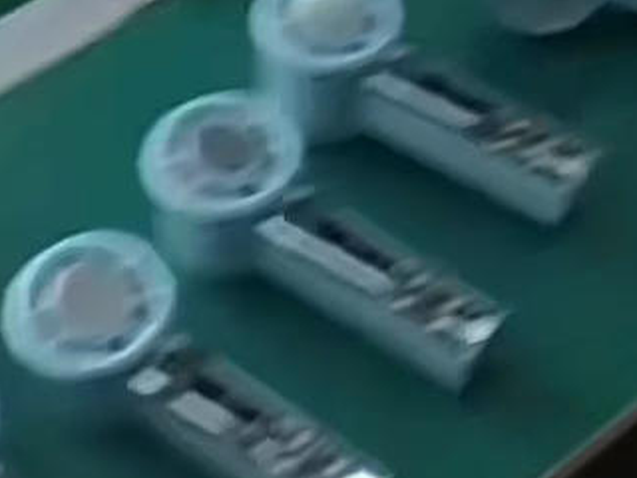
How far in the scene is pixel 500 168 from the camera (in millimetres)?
552

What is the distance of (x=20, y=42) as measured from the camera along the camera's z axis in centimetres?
63.7

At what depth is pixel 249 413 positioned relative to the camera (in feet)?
1.587

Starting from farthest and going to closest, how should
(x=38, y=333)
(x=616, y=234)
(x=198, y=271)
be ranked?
(x=616, y=234) > (x=198, y=271) > (x=38, y=333)

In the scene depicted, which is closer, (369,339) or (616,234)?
(369,339)

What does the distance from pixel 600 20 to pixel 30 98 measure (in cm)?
28.8

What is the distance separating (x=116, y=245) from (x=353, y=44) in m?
0.134

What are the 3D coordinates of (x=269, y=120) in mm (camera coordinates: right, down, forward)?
(-19, -46, 528)

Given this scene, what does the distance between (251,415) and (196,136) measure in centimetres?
11.3

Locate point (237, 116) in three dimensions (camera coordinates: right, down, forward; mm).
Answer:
(-32, -48, 528)

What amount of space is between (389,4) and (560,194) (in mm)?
108

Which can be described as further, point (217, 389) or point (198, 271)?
point (198, 271)

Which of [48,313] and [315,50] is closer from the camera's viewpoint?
[48,313]

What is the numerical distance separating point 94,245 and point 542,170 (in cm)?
18.3

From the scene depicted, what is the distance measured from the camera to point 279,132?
0.528m

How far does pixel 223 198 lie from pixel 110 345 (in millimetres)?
75

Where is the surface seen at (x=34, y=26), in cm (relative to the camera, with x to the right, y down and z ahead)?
(-13.5, -10.1, 64.3)

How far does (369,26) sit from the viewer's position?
562 millimetres

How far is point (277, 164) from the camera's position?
524mm

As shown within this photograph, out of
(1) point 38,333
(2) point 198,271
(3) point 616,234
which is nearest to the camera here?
(1) point 38,333

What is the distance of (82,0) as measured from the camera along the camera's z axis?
0.651 meters

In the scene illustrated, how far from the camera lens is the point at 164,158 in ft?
1.719

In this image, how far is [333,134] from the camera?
22.96 inches
